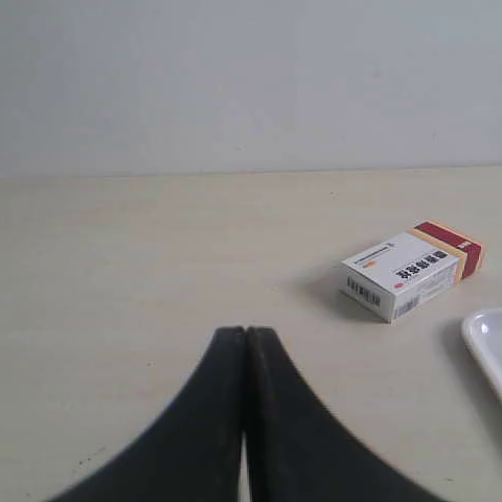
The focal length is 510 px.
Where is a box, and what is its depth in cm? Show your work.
Location: (413, 274)
Endpoints: (393, 236), (430, 298)
Size in pixels = sqrt((430 - 393)**2 + (298 - 236)**2) = 72 px
True size ~ 6.4 cm
Distance = focal length * true size / size in pixels = 510 * 6.4 / 72 = 45.3 cm
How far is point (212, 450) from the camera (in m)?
0.069
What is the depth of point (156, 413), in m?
0.349
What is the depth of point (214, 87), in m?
0.638
